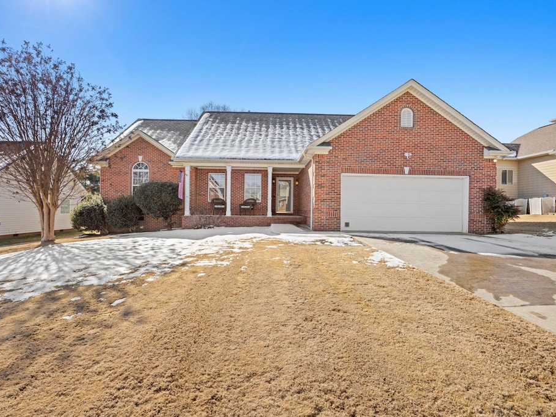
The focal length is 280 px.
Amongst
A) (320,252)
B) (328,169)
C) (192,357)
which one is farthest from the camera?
(328,169)

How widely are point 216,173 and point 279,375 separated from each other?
13.2 m

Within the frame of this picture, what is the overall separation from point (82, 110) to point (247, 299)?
9.84 meters

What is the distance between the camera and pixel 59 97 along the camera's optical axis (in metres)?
9.23

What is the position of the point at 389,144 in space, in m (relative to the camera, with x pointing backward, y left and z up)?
(-10.60, -4.19, 2.41)

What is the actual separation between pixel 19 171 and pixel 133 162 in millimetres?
5312

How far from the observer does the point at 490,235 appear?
1008 centimetres

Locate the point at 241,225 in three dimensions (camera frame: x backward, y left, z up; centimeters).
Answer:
(-1292, 167, -78)

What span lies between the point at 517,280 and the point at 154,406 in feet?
17.1

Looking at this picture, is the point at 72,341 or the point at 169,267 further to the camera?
the point at 169,267

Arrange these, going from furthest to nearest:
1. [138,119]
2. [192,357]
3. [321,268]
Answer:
[138,119] → [321,268] → [192,357]

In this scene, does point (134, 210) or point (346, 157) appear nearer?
point (346, 157)

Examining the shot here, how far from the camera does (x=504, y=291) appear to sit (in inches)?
154

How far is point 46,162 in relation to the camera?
367 inches

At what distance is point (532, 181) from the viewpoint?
63.9 feet

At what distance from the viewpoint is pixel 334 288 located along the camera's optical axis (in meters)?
4.13

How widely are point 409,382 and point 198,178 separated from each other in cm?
1361

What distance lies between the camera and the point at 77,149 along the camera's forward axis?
983 cm

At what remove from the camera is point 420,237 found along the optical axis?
30.8 ft

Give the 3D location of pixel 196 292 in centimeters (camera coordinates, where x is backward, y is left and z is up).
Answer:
(-400, 115, -119)

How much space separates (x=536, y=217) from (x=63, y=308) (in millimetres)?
20369

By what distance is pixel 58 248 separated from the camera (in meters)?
8.12

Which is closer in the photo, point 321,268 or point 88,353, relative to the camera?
point 88,353
